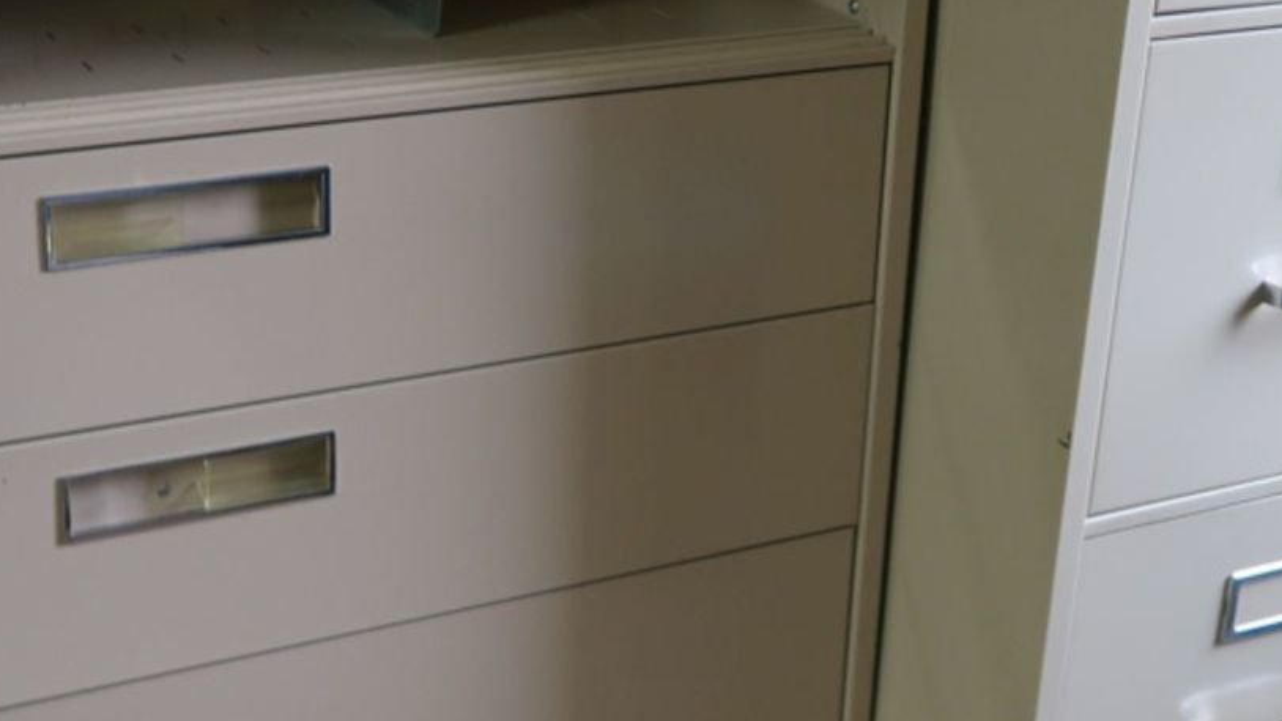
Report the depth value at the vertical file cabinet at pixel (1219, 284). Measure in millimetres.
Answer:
1951 mm
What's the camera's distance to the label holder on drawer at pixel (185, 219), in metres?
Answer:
1.809 m
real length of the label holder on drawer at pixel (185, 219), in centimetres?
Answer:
16.2 cm
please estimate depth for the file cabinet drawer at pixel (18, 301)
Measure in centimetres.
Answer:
176.9 cm
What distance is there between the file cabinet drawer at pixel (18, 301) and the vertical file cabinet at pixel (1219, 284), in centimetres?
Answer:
71.8 cm
